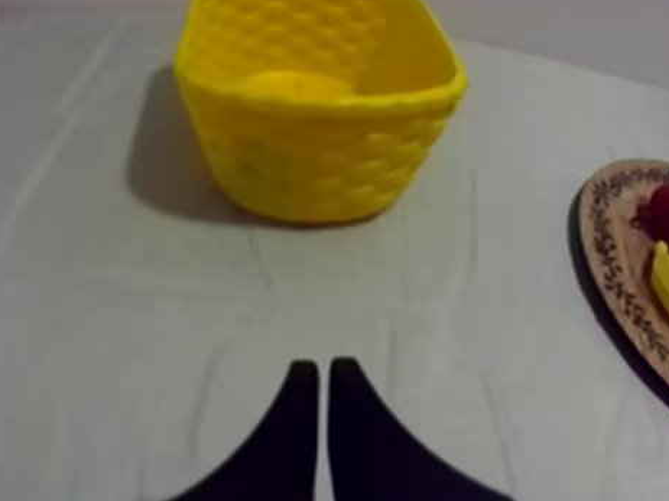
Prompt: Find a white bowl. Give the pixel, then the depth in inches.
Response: can't see any white bowl

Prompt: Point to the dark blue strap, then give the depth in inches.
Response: no dark blue strap visible

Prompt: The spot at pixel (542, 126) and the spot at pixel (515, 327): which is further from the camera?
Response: the spot at pixel (542, 126)

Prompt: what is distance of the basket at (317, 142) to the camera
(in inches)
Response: 12.7 inches

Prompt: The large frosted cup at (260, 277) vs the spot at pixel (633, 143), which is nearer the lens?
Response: not in the image

